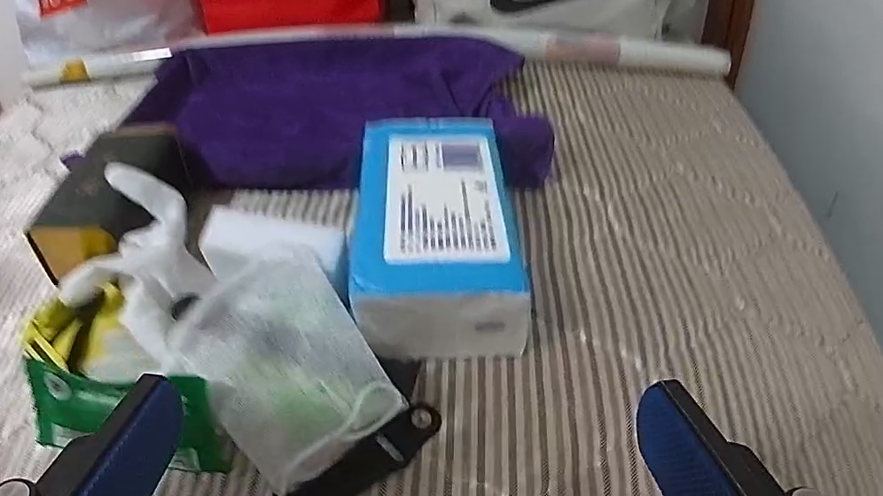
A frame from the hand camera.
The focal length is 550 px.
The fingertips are 144 mm off the tabletop.
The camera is 258 mm above the tabletop.
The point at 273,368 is 37 mm above the tabletop.
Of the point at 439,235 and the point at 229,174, the point at 229,174 is lower.
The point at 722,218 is 0 mm above the tabletop.
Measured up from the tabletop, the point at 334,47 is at 31 mm.
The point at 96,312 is 27 mm above the tabletop.
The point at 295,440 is 26 mm above the tabletop.
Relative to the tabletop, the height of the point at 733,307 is 0 mm.
